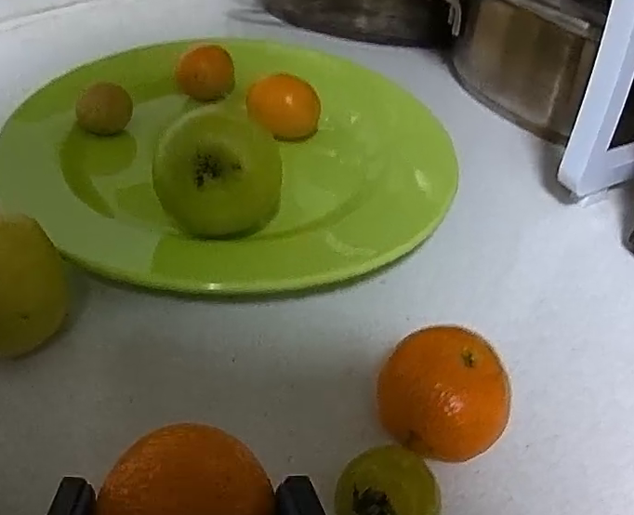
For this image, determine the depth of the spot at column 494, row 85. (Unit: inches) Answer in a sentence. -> Measured from the camera, the spot at column 494, row 85 is 14.1in away.
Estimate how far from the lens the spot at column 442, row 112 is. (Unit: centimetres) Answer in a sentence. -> From where the picture was taken, the spot at column 442, row 112 is about 35.3cm away.
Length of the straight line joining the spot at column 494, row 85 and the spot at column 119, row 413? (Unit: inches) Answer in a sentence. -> The distance from the spot at column 494, row 85 to the spot at column 119, row 413 is 12.2in.
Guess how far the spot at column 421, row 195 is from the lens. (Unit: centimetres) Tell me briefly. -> The spot at column 421, row 195 sits 25.0cm from the camera.
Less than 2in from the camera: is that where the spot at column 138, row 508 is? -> No.
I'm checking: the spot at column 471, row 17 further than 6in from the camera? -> Yes.
